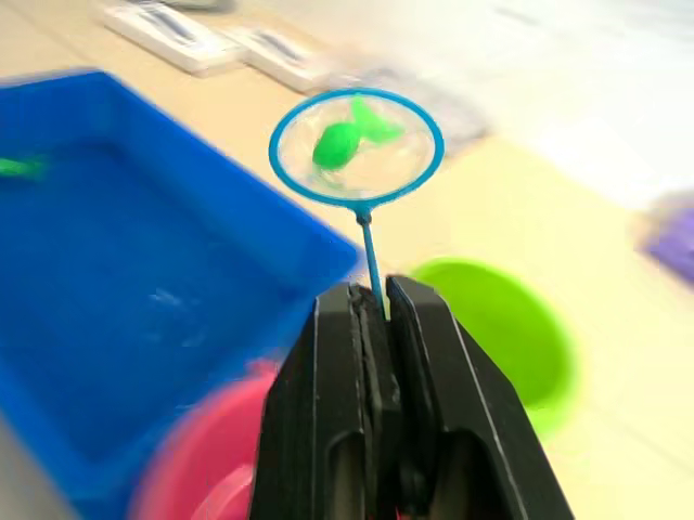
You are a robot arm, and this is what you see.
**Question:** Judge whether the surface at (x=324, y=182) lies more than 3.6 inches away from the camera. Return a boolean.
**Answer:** true

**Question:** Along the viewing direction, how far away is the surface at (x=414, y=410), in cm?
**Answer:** 6.2 centimetres

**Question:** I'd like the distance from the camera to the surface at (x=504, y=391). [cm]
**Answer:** 6.2 centimetres

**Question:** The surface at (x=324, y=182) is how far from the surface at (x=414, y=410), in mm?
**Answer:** 117 millimetres

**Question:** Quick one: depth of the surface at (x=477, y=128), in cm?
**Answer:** 65.9 centimetres

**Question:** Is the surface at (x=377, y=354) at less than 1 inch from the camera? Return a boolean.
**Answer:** false

